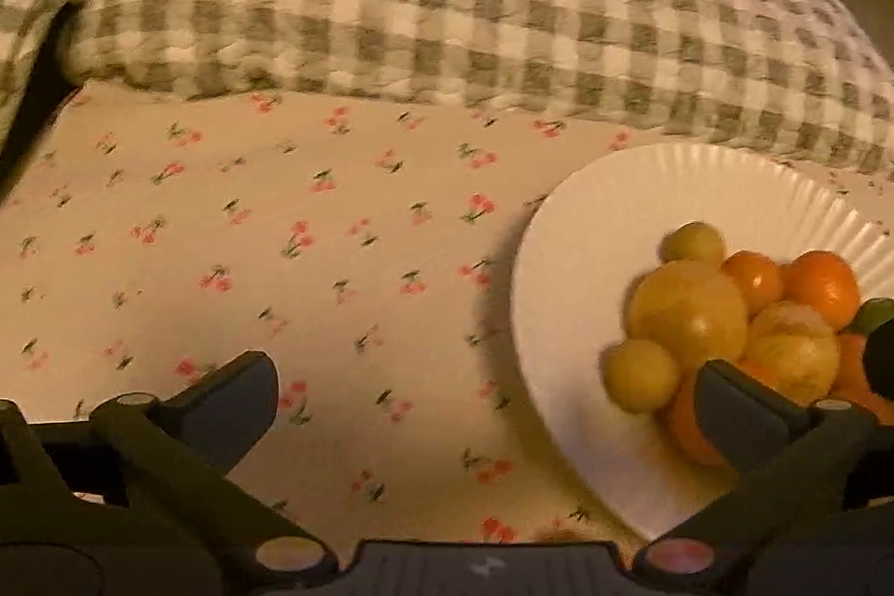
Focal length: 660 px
> If a hand at the photo's centre reaches for the yellow-green fruit at (641, 373), does it go right or left?
Right.
> Is the left half of the image free of the orange fruit at (818, 282)?
Yes.
> With pixel x growing to the right, is the x of the yellow-green fruit at (641, 373) minus the x of the orange fruit at (818, 282) negative or positive?
Negative.
